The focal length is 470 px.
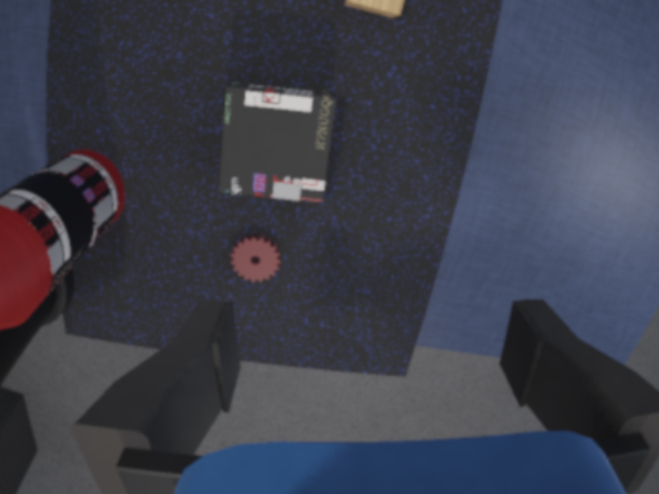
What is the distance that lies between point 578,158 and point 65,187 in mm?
359

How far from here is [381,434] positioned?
1.633m

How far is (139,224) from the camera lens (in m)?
0.331

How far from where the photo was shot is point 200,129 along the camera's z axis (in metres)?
0.304

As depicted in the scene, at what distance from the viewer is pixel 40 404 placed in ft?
5.046

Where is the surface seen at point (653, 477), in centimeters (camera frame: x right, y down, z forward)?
(184.5, 129.3, 198.0)

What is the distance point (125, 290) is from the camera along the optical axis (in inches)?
13.93

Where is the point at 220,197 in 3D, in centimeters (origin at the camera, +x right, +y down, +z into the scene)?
(-7.7, -3.6, 32.5)

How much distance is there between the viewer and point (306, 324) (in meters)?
0.373

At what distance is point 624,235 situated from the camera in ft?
1.157

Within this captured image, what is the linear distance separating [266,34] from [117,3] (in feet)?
0.347

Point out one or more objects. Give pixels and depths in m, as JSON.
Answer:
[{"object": "gear", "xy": [260, 250], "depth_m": 0.336}, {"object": "bottle", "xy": [11, 253], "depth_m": 0.186}, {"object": "box", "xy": [275, 140], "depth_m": 0.269}]

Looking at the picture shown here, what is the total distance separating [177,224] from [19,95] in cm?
16.1

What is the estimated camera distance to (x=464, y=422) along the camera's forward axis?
1.630m
